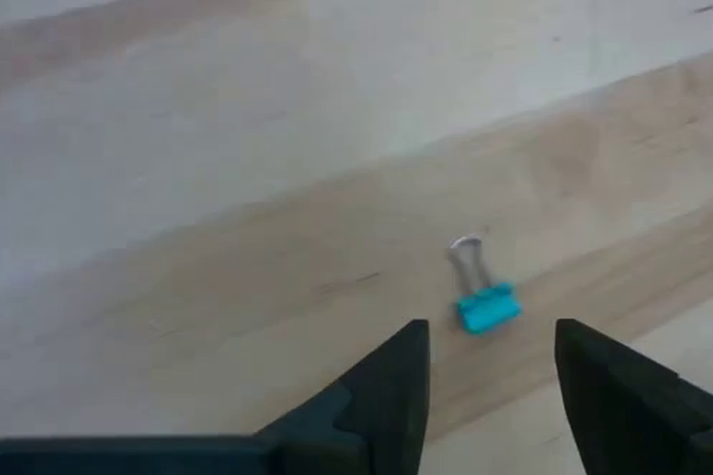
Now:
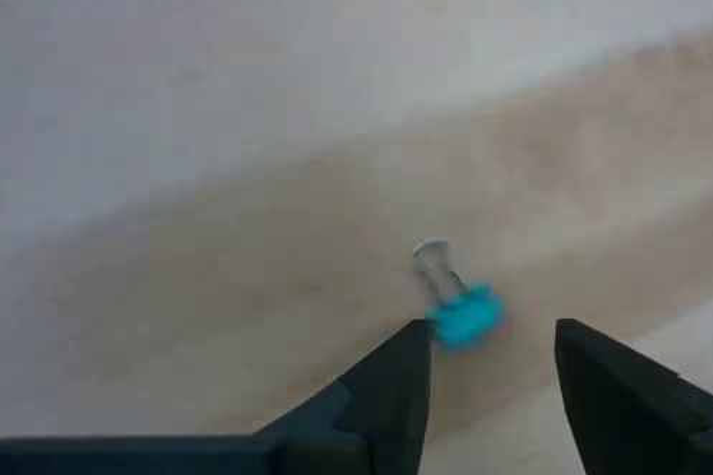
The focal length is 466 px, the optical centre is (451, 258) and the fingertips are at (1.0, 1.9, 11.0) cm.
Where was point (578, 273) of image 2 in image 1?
[594, 271]
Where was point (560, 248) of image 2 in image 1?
[578, 248]
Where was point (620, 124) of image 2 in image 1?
[634, 138]
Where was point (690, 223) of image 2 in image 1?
[697, 227]
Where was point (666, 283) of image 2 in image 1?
[673, 282]
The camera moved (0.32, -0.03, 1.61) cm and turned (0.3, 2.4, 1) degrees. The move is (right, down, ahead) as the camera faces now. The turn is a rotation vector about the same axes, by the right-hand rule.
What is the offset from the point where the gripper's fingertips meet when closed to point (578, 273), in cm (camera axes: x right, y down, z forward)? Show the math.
Same point in image 1: (594, 271)
Lens distortion: small
With the camera's turn undone = (594, 271) rotated by (-0.3, -2.4, -1) degrees = (573, 271)
Disparity in x = 573 - 578 = -5 px, too small to triangulate
Estimated depth ≈ 12.0 cm
Right of the camera = (x - centre x) · depth / focal length = (578 - 451) · 12.0 / 466 = 3.3 cm
Down from the camera = (y - centre y) · depth / focal length = (273 - 258) · 12.0 / 466 = 0.4 cm
From the fingertips = (right, down, depth) - fingertips = (3.3, 0.4, 12.0) - (1.0, 1.9, 11.0) = (2.3, -1.5, 1.0) cm
Between the fingers? no
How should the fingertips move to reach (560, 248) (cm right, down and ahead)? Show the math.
Same point in image 1: (578, 248)
Lens distortion: small
With the camera's turn undone = (578, 248) rotated by (-0.3, -2.4, -1) degrees = (557, 249)
Disparity in x = 557 - 560 = -3 px, too small to triangulate
Estimated depth ≈ 11.6 cm
Right of the camera = (x - centre x) · depth / focal length = (560 - 451) · 11.6 / 466 = 2.7 cm
Down from the camera = (y - centre y) · depth / focal length = (248 - 258) · 11.6 / 466 = -0.2 cm
From the fingertips = (right, down, depth) - fingertips = (2.7, -0.2, 11.6) - (1.0, 1.9, 11.0) = (1.7, -2.1, 0.6) cm
Between the fingers? maybe
